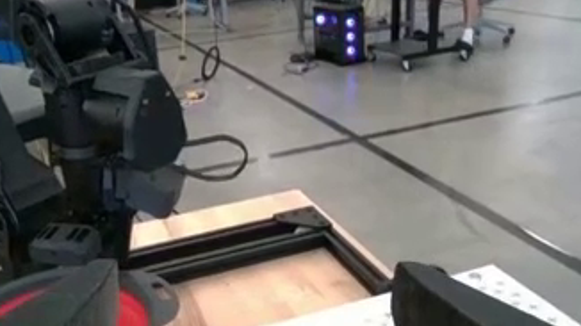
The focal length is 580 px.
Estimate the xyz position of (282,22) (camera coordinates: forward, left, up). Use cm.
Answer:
(635.9, 11.6, 152.3)

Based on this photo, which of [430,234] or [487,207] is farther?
[487,207]

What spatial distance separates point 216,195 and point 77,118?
8.012 ft

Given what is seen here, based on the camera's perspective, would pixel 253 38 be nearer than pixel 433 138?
No

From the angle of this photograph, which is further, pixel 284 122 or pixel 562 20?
pixel 562 20

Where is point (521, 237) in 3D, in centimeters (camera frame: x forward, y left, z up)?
(246.9, -91.0, -30.3)

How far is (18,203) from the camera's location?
567 mm

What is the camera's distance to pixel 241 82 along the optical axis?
4.81 metres

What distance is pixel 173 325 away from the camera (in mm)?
633

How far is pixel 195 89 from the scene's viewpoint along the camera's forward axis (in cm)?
452.7

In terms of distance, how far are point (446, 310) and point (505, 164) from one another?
3220 millimetres

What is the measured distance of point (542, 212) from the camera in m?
2.65

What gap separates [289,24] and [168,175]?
607.6 cm

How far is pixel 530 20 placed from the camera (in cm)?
602.4

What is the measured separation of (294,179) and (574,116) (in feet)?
6.06

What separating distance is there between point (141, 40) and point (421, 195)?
8.113ft

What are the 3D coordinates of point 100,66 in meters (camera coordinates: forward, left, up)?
(0.454, 0.155, 0.079)

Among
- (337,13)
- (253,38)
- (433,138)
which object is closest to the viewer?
(433,138)

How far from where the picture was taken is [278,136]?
3.63 metres

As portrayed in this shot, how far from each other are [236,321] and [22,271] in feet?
0.80

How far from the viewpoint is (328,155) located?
3.31 m

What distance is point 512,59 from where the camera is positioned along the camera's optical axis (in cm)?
499.9

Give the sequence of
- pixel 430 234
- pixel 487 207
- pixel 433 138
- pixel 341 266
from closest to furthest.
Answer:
1. pixel 341 266
2. pixel 430 234
3. pixel 487 207
4. pixel 433 138
